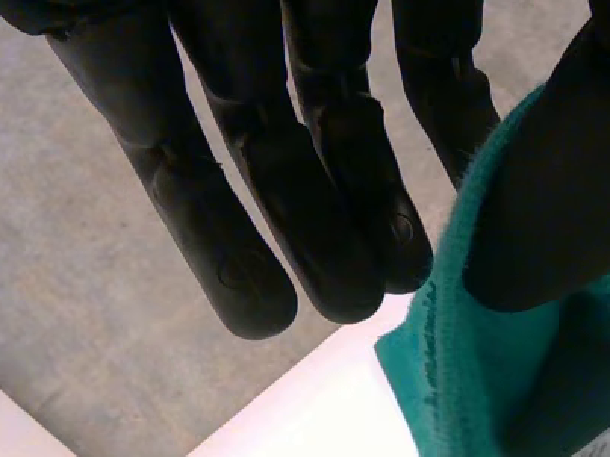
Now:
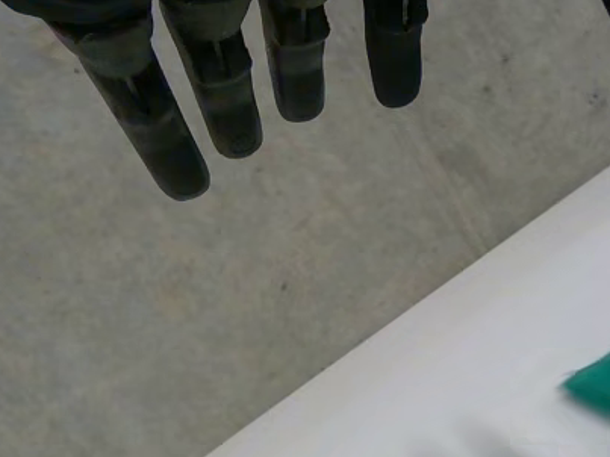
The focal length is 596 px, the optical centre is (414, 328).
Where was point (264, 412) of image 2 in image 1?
[316, 346]
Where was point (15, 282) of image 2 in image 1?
[62, 229]
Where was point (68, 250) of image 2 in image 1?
[110, 194]
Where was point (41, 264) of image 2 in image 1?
[85, 209]
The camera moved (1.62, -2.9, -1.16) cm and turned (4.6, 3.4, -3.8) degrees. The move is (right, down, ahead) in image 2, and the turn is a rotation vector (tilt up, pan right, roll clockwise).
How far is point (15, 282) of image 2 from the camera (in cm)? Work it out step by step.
In image 1: (62, 229)
Lens distortion: small
Corrected for the turn = (62, 229) rotated by (-4.6, -3.4, 3.8) degrees = (23, 250)
Parallax in y = 250 - 282 = -32 px
Pixels from centre = 250 - 328 = -78 px
Depth = (focal length × move down - pixels from centre × move ahead) / parallax = (596 × (-2.9) - (-78) × (-1.16)) / (-32) = (-1728.4 - 90.48) / (-32) = -1818.88 / (-32) = 56.8 cm
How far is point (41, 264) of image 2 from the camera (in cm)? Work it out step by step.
In image 1: (85, 209)
Lens distortion: small
Corrected for the turn = (85, 209) rotated by (-4.6, -3.4, 3.8) degrees = (50, 232)
Parallax in y = 232 - 264 = -32 px
Pixels from centre = 232 - 328 = -96 px
Depth = (focal length × move down - pixels from centre × move ahead) / parallax = (596 × (-2.9) - (-96) × (-1.16)) / (-32) = (-1728.4 - 111.36) / (-32) = -1839.76 / (-32) = 57.5 cm
